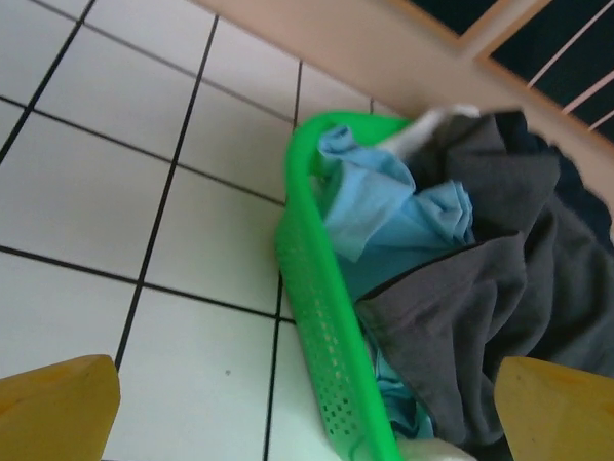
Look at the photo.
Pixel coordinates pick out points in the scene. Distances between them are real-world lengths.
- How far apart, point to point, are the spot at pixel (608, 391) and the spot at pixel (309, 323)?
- 21.2 cm
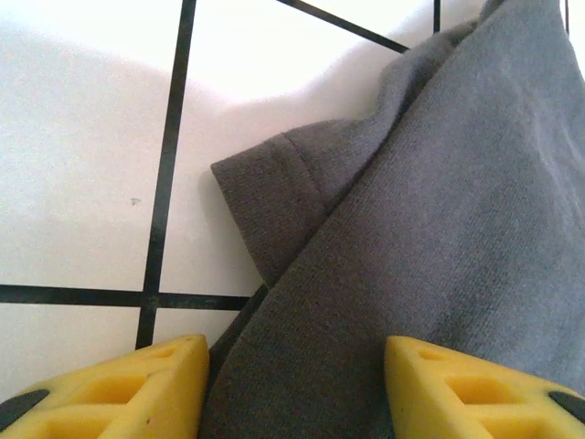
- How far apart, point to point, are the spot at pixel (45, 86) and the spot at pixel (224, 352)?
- 8.0 cm
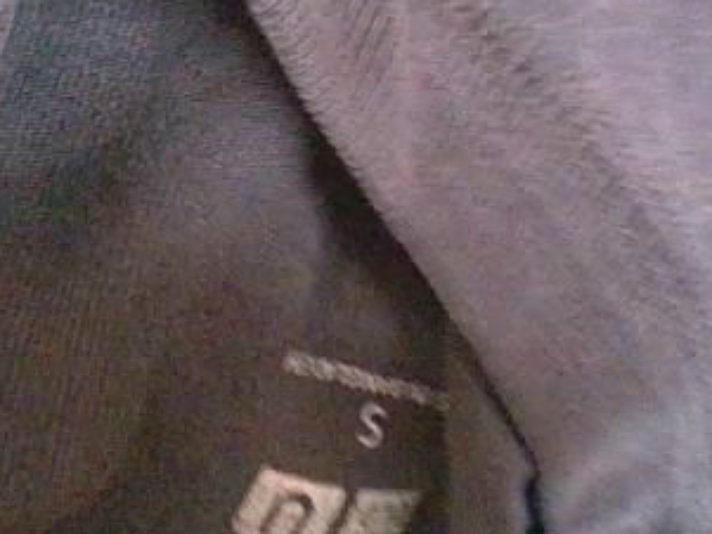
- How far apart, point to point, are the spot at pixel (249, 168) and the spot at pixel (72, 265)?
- 2.1 cm
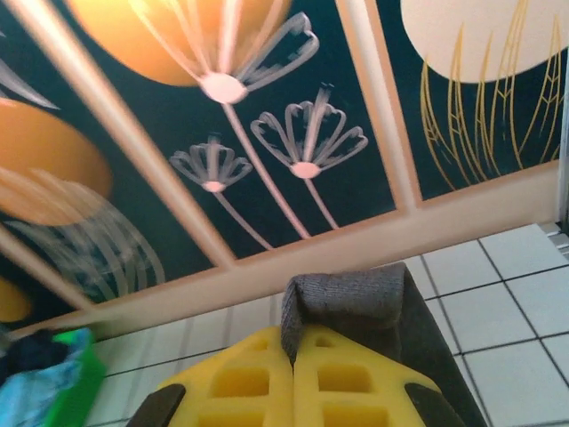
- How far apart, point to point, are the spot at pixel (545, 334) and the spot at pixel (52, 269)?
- 83.6 cm
